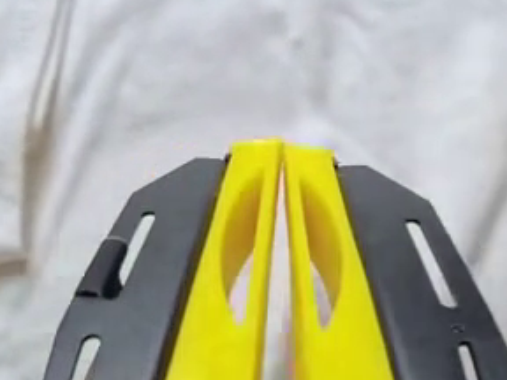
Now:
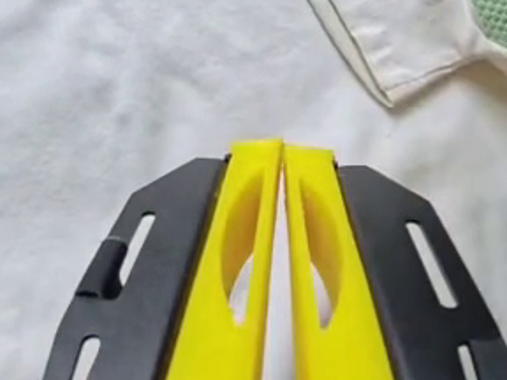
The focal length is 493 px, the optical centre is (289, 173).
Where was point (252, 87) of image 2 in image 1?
[404, 27]
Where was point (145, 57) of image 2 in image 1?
out of view
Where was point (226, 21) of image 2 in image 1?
out of view
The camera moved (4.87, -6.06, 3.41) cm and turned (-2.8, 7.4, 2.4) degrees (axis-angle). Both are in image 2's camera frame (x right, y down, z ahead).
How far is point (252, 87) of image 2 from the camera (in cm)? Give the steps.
In image 1: (404, 27)
Lens distortion: too large to triangulate
Depth by eye ≈ 26.0 cm
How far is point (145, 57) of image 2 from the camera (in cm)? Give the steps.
In image 1: out of view, so can't triangulate
Depth by eye ≈ 24.7 cm
